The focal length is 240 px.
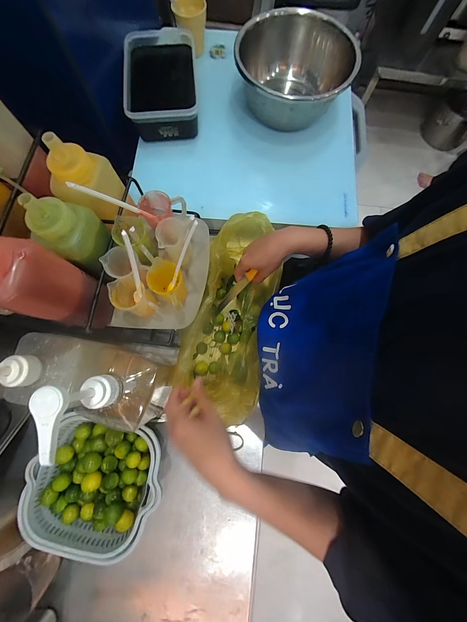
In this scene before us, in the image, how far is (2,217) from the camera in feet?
1.040

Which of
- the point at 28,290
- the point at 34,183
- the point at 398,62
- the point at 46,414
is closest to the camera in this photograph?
the point at 46,414

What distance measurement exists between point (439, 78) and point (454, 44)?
0.140 meters

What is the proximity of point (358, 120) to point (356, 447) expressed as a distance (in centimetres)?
82.4

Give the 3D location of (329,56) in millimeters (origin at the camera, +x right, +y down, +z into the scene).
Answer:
(212, -560, 522)

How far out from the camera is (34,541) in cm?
37.1

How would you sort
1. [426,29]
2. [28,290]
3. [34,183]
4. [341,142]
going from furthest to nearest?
1. [426,29]
2. [341,142]
3. [34,183]
4. [28,290]

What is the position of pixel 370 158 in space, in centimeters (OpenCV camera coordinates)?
(84.7, -94.5, 147.2)

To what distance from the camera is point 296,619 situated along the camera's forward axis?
1071mm

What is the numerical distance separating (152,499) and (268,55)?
970mm

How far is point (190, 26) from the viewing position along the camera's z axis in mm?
573

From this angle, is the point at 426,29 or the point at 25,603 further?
the point at 426,29

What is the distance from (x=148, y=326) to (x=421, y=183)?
1.840 metres

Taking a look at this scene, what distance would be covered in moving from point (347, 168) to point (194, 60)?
1.499ft

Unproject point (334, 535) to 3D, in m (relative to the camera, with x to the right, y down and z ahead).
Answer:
(0.111, 0.248, 0.262)

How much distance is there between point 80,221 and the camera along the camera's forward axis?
33.3cm

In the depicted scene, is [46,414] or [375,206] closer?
[46,414]

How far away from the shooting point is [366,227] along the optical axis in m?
0.381

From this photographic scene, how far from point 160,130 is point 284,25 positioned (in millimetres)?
368

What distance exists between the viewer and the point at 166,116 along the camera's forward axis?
1.673 ft

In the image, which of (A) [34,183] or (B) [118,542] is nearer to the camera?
(A) [34,183]

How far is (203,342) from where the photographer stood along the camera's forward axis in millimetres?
520

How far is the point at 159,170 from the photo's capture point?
573 mm
